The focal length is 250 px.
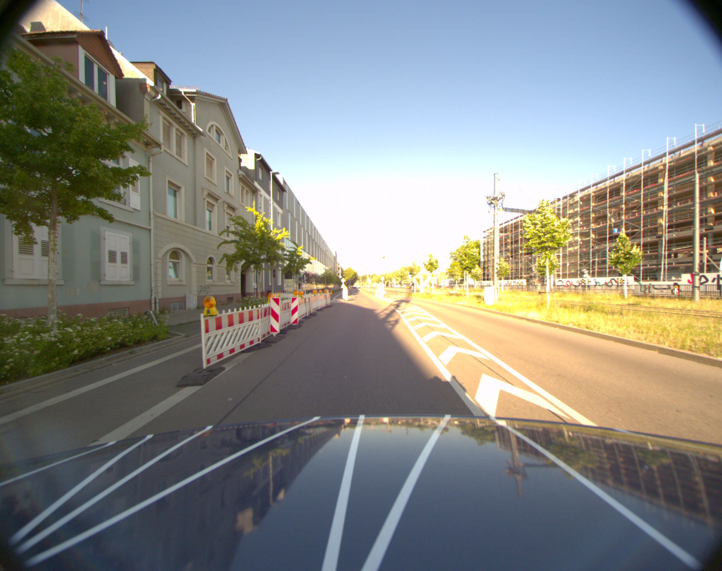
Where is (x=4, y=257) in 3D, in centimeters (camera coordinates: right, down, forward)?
(-1023, -87, 725)

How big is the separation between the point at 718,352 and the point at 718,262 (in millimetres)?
43074

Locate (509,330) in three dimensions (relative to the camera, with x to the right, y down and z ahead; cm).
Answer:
(515, 148, 889)

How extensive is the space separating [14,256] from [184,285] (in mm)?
7719

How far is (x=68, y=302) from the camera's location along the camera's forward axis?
8883 mm

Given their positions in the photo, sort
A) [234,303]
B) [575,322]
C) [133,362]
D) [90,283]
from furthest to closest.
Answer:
[234,303], [90,283], [575,322], [133,362]

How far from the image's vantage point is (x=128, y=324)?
279 inches

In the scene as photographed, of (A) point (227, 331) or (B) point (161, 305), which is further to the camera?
(B) point (161, 305)

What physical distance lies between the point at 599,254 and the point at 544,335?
185 ft

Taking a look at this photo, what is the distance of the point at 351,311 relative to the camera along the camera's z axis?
17.0m

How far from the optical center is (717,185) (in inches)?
1415

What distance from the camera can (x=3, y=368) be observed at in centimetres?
409

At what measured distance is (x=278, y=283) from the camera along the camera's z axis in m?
33.3

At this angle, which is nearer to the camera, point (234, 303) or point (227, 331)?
point (227, 331)

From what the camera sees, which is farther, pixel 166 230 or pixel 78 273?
pixel 166 230

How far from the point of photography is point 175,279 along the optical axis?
15070 millimetres

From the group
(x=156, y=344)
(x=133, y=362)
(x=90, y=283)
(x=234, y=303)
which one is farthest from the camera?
(x=234, y=303)

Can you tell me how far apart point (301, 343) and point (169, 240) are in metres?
11.5

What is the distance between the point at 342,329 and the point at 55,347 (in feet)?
23.3

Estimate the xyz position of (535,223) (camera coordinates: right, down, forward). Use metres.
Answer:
(9.33, -3.47, 13.65)

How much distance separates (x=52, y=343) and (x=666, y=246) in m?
70.8

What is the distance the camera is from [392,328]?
1004 centimetres

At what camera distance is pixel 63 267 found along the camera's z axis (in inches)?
345
